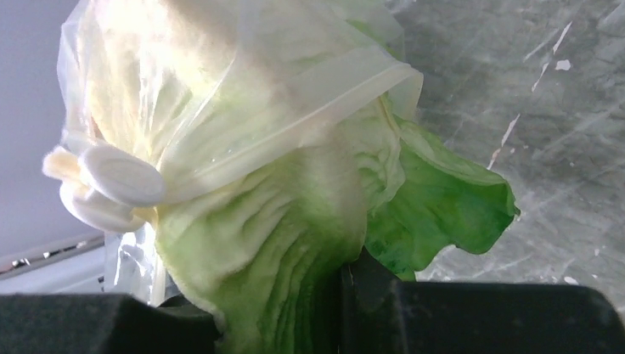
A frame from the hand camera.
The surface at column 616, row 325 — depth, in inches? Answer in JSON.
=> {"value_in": 1.2}
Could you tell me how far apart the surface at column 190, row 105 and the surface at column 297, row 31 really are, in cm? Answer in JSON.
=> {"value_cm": 2.9}
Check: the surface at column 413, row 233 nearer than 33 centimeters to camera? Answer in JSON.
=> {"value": true}
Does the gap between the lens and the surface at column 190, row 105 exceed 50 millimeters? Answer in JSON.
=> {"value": true}
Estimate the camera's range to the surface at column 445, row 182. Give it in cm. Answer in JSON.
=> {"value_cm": 13.5}
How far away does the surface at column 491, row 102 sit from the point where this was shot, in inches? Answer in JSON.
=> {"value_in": 9.8}
